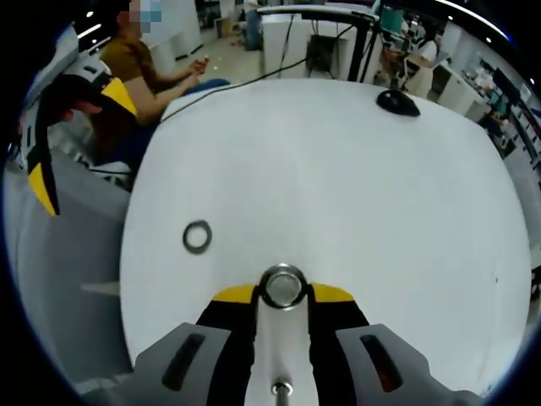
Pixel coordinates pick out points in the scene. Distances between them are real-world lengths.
> If I drew a straight line from the spot at (266, 81) to the spot at (268, 335), how long would it be?
About 0.402 metres.
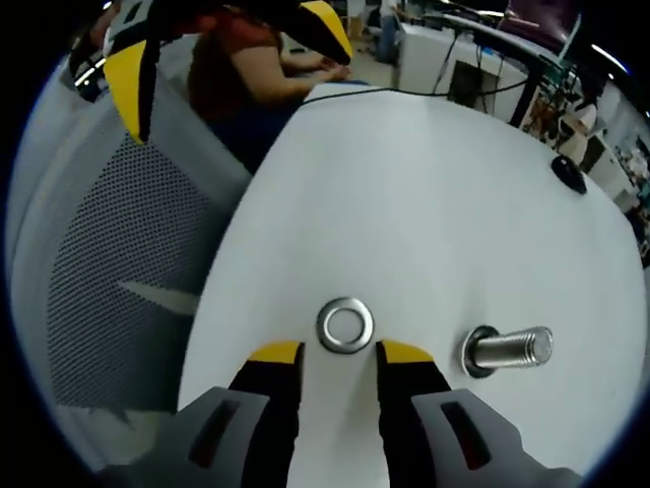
> If I drew a straight line from the spot at (427, 146) to the spot at (476, 209), how long would it be?
About 0.090 metres.
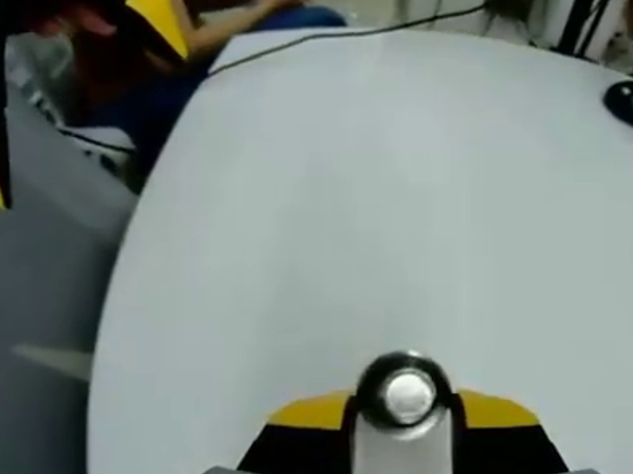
> If I drew a straight line from the spot at (292, 105) to the spot at (496, 355), how long would it be?
About 0.243 metres.
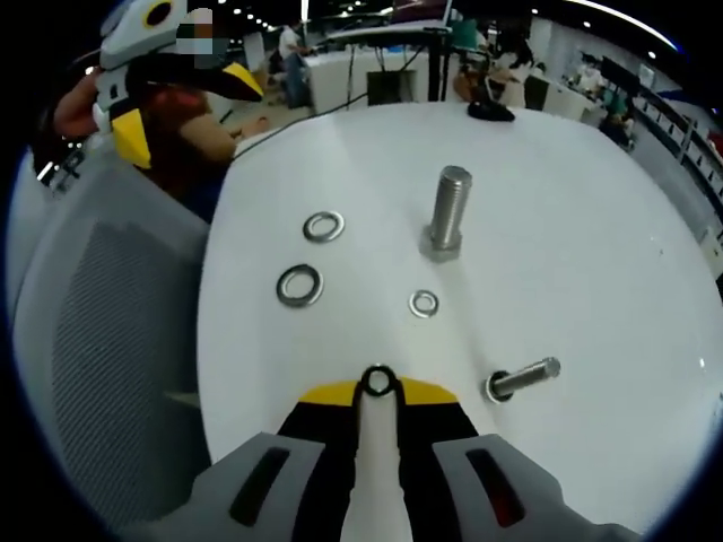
> If I drew a straight line from the spot at (343, 157) to the spot at (249, 185), how long would it be?
About 0.122 metres.
